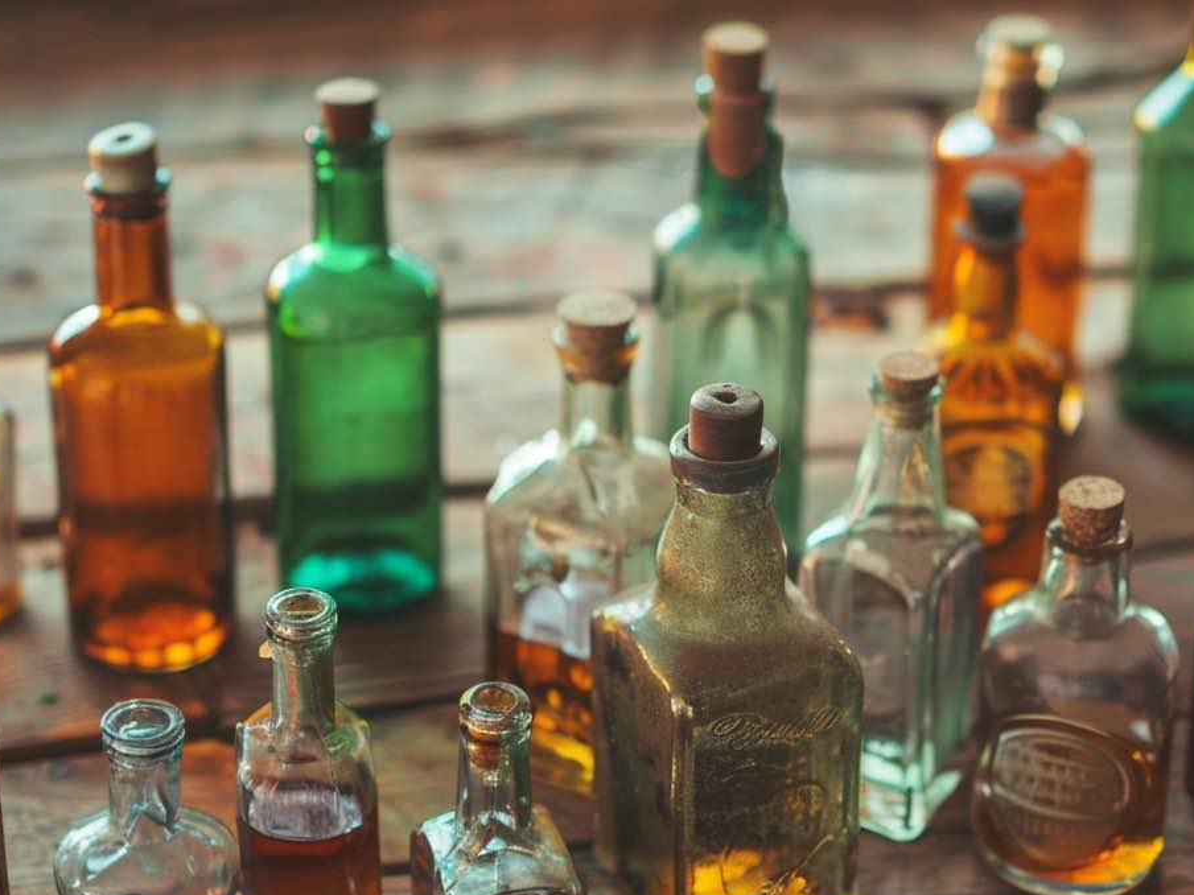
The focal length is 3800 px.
<question>The amber glass bottle at x=139, y=436 — how long is it (millimeters)? Number only.</question>
<answer>169</answer>
<question>Planning a pinch grasp on the tall green bottle at x=354, y=379: how wide is it (millimeters)? Number only.</question>
<answer>51</answer>
<question>How much length does the teal glass bottle at x=737, y=269 have (millimeters)? Number only.</question>
<answer>175</answer>
<question>Longest visible extent of the tall green bottle at x=354, y=379 (millimeters)? Number only.</question>
<answer>168</answer>
<question>length the small clear bottle at x=905, y=602 please
In millimeters, please. Number only.</question>
<answer>142</answer>
